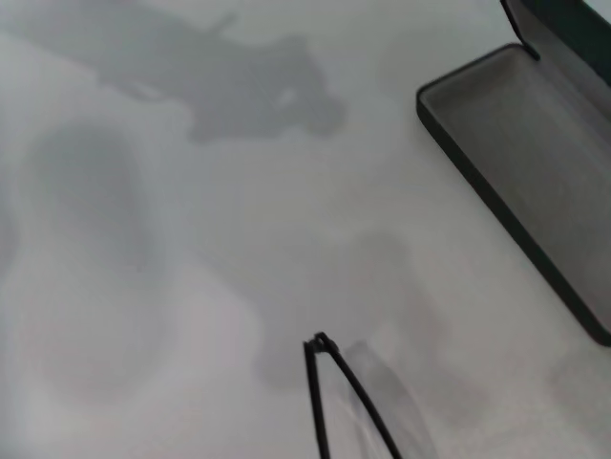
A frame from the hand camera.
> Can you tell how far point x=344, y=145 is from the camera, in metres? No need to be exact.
0.33 m
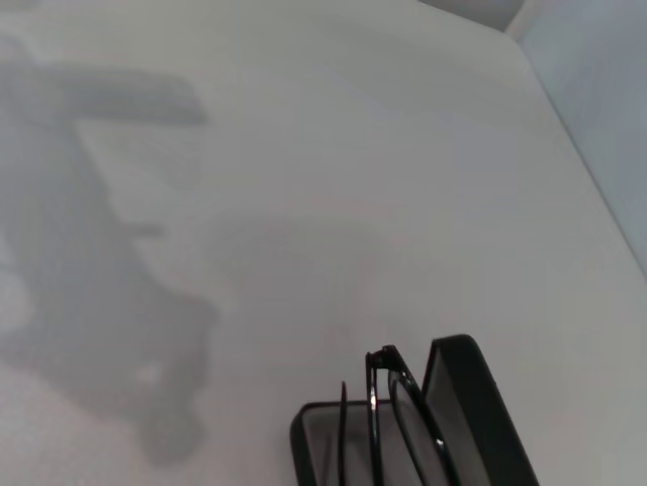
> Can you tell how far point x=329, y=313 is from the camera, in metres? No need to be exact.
0.34 m
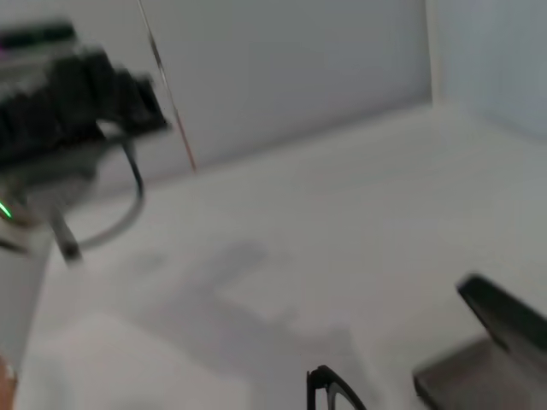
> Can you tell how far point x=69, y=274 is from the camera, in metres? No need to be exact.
0.56 m
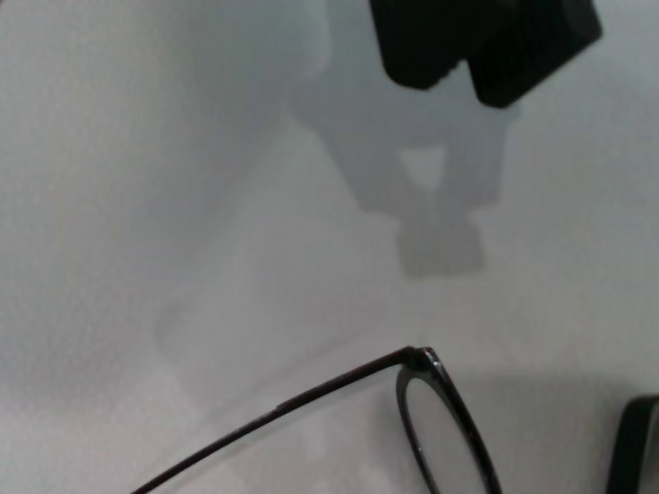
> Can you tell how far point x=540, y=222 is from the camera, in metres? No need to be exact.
0.25 m
